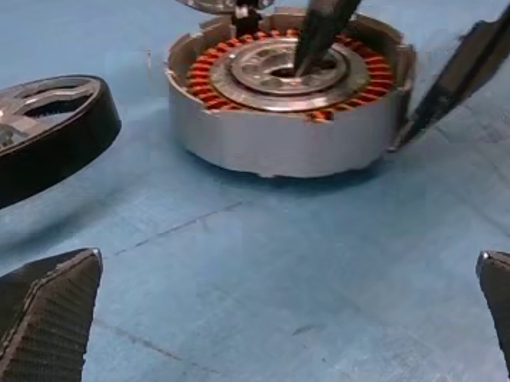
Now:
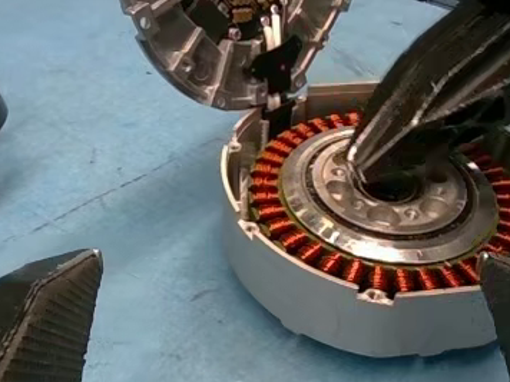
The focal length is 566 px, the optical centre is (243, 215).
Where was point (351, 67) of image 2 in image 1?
hidden
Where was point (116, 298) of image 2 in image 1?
[217, 323]
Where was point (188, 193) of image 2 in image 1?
[290, 223]
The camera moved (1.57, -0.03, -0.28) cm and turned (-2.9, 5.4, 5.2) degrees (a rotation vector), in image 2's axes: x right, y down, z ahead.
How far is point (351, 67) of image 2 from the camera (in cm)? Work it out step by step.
In image 1: hidden, so can't triangulate
Estimated depth: about 24.8 cm
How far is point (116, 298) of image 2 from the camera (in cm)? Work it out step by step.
In image 1: (217, 323)
Lens distortion: small
Without the rotation = (217, 323) rotated by (2.9, -5.4, -5.2) degrees = (172, 299)
Disparity in x = 172 - 116 = 56 px
Pixels from centre = 172 - 243 = -71 px
Depth = (focal length * move right - pixels from centre * move ahead) / disparity = (566 * 1.57 - (-71) * (-0.28)) / 56 = (888.62 - 19.88) / 56 = 868.74 / 56 = 15.5 cm
